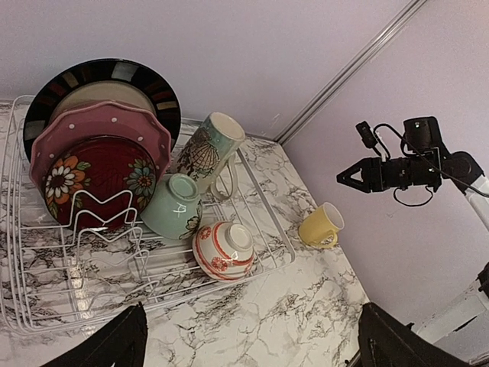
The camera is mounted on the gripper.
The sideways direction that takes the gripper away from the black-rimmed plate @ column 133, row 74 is right.
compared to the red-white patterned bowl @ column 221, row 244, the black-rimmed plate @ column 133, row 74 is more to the left in this shot.
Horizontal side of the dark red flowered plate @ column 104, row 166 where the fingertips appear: right
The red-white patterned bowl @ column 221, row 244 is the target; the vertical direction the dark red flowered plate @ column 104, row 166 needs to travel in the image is down.
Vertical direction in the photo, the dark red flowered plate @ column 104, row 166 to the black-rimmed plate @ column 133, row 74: up.
